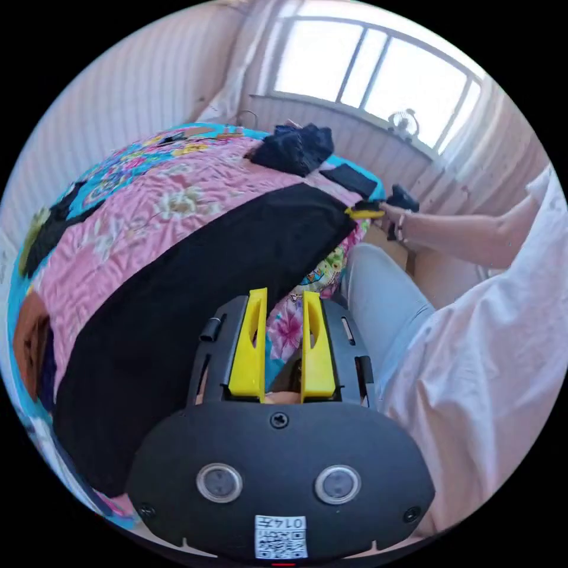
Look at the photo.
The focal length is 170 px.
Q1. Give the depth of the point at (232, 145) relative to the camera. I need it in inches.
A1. Looks like 29.2 inches.

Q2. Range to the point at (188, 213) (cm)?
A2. Around 40.9 centimetres.

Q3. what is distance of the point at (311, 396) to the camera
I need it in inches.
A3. The depth is 2.4 inches.

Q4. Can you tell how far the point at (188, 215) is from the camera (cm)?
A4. I'd say 40.6 centimetres.

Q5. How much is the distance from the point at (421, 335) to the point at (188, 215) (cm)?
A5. About 62.7 centimetres apart.

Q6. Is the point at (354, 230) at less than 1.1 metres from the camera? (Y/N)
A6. Y

